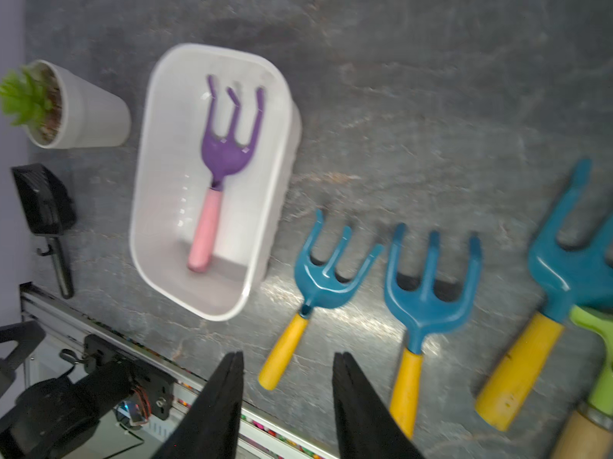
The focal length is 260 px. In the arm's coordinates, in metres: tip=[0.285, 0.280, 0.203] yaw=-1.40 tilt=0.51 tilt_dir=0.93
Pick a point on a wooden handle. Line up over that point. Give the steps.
Wooden handle: pixel (509, 384)
Going straight down, the gripper lands at: (352, 256)
Offset right in the picture ≈ 0.136 m
Offset up in the picture ≈ -0.089 m
Picture right, in the arm's axes = (cos(yaw), sin(yaw)) = (cos(-1.40), sin(-1.40)) = (0.170, -0.985)
Picture up, in the arm's axes = (-sin(yaw), cos(yaw)) = (0.985, 0.170)
Move = offset right × picture right + offset up × picture up = 0.136 × (0.170, -0.985) + (-0.089) × (0.985, 0.170) = (-0.065, -0.149) m
Target = tip + move = (0.285, 0.280) + (-0.065, -0.149) = (0.220, 0.131) m
Length of the move = √((-0.065)² + (-0.149)²) = 0.163 m
Lined up before moving (within 0.02 m)? 0.163 ≥ 0.02, so no
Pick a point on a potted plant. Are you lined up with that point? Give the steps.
Potted plant: pixel (70, 113)
Going straight down, the gripper lands at: (352, 256)
Offset right in the picture ≈ -0.293 m
Offset up in the picture ≈ 0.142 m
Picture right, in the arm's axes = (cos(yaw), sin(yaw)) = (cos(-1.40), sin(-1.40)) = (0.170, -0.985)
Picture up, in the arm's axes = (-sin(yaw), cos(yaw)) = (0.985, 0.170)
Move = offset right × picture right + offset up × picture up = -0.293 × (0.170, -0.985) + 0.142 × (0.985, 0.170) = (0.090, 0.313) m
Target = tip + move = (0.285, 0.280) + (0.090, 0.313) = (0.375, 0.593) m
Length of the move = √(0.090² + 0.313²) = 0.326 m
Lined up (within 0.02 m)? 0.326 ≥ 0.02, so no
